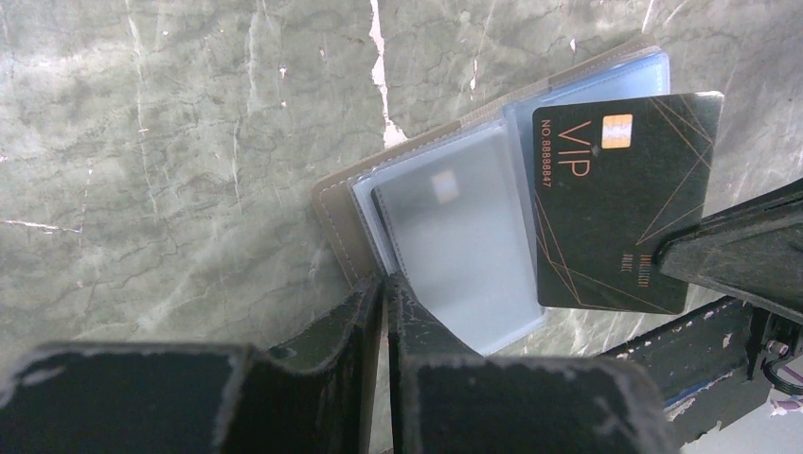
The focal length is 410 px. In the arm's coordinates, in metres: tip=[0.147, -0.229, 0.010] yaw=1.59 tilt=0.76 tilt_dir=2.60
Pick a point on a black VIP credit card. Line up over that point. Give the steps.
Black VIP credit card: at (623, 150)
Going straight down, the gripper lands at: (377, 272)
Offset right in the picture ≈ 0.070 m
Offset up in the picture ≈ 0.047 m
Picture right, in the arm's axes = (cos(yaw), sin(yaw)) = (cos(1.59), sin(1.59)) = (-0.019, 1.000)
Picture up, in the arm's axes = (-sin(yaw), cos(yaw)) = (-1.000, -0.019)
Move = offset right × picture right + offset up × picture up = 0.070 × (-0.019, 1.000) + 0.047 × (-1.000, -0.019) = (-0.048, 0.069) m
New position = tip + move = (0.147, -0.229) + (-0.048, 0.069) = (0.099, -0.160) m
Length of the move = √((-0.048)² + 0.069²) = 0.084 m
Lined up already (within 0.02 m)? 0.084 ≥ 0.02, so no
